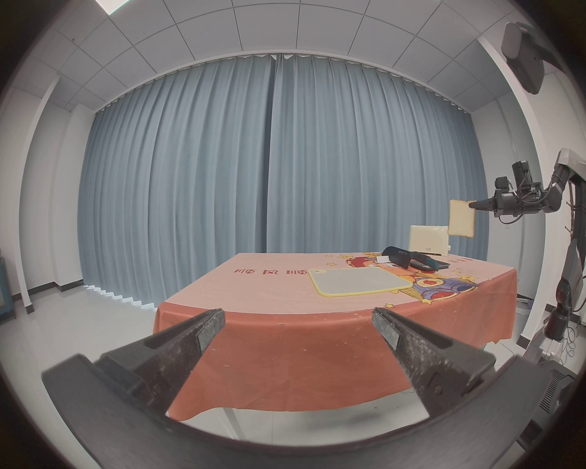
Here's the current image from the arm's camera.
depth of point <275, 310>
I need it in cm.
about 26.4 cm
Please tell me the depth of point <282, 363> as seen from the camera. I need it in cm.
about 22.3 cm
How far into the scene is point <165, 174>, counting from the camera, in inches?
about 47.3 in
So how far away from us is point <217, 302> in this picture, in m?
about 0.276 m
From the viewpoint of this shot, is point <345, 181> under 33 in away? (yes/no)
no
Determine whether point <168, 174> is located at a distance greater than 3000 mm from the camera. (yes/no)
no
